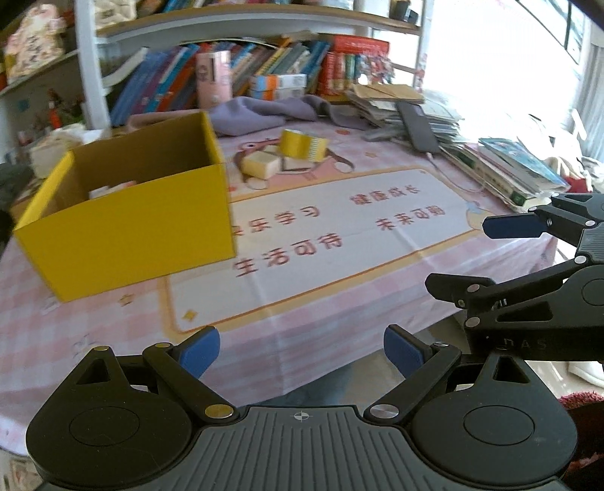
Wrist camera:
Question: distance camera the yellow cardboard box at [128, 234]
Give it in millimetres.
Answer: 233

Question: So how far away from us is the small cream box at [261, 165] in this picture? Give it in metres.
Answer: 0.424

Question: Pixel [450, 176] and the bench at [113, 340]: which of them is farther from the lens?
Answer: pixel [450, 176]

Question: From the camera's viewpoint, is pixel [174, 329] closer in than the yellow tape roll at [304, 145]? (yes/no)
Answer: yes

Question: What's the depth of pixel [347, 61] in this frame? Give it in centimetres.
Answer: 74.7

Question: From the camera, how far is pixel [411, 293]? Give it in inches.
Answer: 12.0

